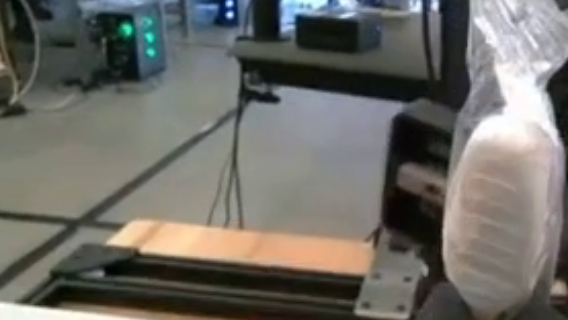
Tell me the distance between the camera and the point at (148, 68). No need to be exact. ~16 ft
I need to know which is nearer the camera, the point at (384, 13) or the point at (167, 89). The point at (384, 13)
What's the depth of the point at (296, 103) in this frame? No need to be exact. ~14 ft
